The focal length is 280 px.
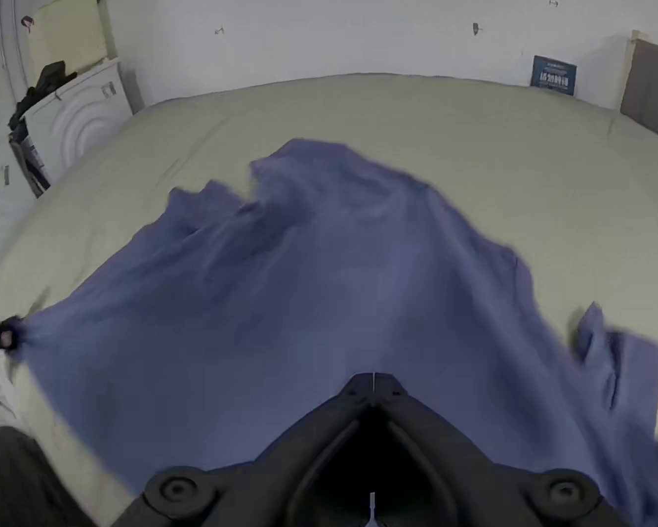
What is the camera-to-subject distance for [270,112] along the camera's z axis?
1.867 feet

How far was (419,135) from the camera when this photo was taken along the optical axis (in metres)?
0.395

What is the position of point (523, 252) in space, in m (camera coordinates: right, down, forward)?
(0.176, -0.009, 0.215)

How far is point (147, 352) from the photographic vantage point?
0.682ft

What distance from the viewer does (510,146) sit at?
0.346 m

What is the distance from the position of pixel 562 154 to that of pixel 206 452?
56.9 cm

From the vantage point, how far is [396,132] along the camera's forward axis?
41.0 cm

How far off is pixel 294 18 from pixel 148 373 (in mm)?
1104

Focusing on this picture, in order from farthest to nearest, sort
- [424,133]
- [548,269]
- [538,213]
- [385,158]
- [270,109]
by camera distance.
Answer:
[270,109], [424,133], [385,158], [538,213], [548,269]

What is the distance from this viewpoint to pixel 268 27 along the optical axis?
0.797 m

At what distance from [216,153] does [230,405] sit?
419 mm

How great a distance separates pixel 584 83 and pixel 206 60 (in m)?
1.505

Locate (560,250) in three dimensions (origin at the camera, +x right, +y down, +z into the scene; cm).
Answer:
(22.0, -1.1, 20.7)

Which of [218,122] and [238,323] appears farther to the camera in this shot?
[218,122]

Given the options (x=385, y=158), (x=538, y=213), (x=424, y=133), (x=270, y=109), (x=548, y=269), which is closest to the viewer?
(x=548, y=269)

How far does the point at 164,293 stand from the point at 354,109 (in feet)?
1.583

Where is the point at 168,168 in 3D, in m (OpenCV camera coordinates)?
(-0.304, -0.168, 0.455)

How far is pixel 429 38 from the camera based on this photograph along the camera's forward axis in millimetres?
690

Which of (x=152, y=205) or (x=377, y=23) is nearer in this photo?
(x=152, y=205)

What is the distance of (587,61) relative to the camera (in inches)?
19.64

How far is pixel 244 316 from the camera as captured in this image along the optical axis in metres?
0.214

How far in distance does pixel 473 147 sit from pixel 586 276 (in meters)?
0.254

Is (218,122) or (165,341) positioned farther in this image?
(218,122)
